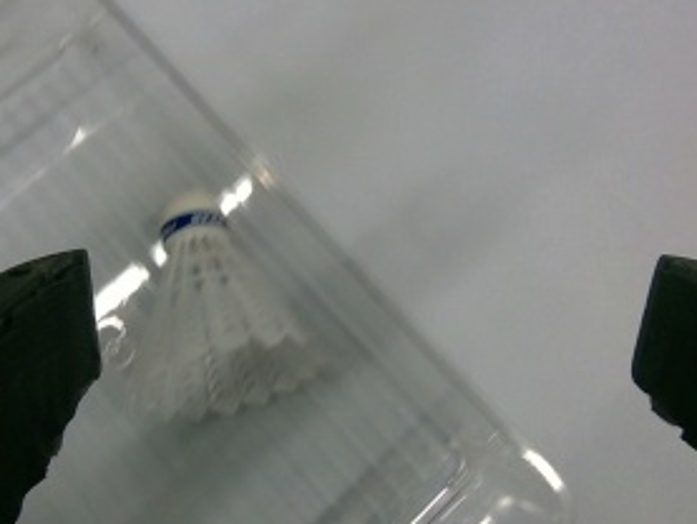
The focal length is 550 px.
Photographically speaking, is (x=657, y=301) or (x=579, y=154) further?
(x=579, y=154)

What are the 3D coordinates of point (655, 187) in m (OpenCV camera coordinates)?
(0.129, -0.031, 0.237)

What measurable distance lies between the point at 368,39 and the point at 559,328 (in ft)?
0.48

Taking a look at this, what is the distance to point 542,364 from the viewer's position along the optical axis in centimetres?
21.8

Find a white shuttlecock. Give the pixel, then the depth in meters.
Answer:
(212, 326), 0.210 meters

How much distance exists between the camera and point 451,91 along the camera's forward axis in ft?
0.78

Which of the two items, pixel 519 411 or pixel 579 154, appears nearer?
pixel 519 411

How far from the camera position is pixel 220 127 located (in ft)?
0.74

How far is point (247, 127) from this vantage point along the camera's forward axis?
0.23 m

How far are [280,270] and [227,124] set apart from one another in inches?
2.63

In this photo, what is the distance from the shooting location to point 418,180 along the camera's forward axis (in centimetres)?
22.9

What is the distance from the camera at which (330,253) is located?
220mm

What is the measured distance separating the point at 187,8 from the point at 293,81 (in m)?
0.06

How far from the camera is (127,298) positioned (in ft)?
0.69

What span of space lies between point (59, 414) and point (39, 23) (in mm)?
222

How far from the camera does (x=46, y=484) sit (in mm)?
195

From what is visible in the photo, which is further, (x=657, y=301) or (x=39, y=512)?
(x=39, y=512)

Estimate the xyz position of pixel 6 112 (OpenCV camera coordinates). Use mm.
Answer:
(-146, -64, 222)
